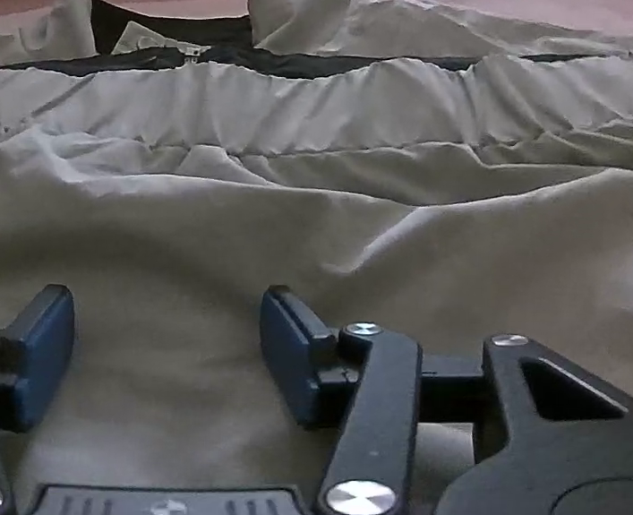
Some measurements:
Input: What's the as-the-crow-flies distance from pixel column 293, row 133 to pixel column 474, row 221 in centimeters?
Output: roughly 7.6 cm
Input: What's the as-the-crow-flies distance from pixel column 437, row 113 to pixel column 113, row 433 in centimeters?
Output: roughly 14.1 cm
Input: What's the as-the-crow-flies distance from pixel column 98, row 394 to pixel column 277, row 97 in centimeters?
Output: roughly 13.5 cm
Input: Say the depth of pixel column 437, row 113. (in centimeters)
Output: roughly 21.4 cm
